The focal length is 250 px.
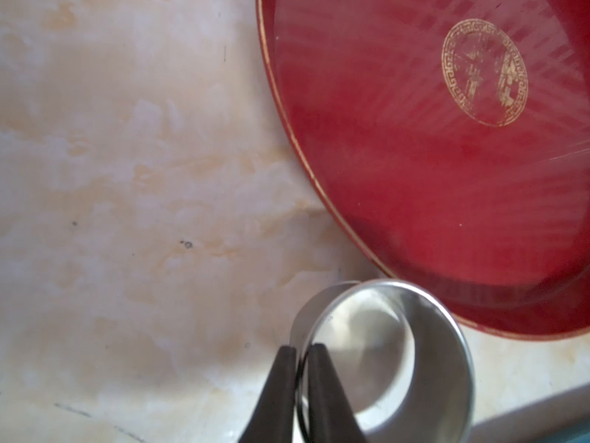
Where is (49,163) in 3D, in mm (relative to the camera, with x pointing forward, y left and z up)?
(107, 105, 23)

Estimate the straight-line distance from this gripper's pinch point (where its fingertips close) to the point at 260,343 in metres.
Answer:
0.029

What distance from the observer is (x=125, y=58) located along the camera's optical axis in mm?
118

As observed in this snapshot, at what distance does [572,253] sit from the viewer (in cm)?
15.7

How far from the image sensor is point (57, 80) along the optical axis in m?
0.111

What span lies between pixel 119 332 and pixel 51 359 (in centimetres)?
2.5

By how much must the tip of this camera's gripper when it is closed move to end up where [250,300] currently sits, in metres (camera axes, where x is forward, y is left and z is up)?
(0.023, 0.023, 0.014)

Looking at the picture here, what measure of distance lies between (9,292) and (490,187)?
24.2 cm

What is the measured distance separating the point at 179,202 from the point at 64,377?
7.8cm

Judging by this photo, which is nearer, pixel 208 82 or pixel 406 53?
pixel 208 82

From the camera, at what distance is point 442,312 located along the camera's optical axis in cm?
10.1

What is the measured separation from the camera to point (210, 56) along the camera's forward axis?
4.97 inches

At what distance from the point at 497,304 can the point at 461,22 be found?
6.59 inches

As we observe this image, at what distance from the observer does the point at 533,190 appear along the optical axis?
0.156 m

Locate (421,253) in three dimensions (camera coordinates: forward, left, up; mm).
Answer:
(134, -69, -16)

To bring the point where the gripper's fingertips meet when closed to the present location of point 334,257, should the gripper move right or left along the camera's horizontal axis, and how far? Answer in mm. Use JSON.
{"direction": "right", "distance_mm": 19}

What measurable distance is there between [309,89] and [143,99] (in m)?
0.081

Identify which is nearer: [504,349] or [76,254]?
[76,254]

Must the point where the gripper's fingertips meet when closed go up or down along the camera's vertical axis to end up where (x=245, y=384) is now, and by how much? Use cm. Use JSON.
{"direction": "down", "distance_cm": 2.0}

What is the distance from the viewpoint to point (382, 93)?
0.458ft

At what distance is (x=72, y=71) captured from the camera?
11.2cm

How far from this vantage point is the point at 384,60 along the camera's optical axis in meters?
0.142

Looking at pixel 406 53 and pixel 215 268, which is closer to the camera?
pixel 215 268

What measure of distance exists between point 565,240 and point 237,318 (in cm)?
20.9

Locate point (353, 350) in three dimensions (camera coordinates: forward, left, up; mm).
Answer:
(119, -28, -58)
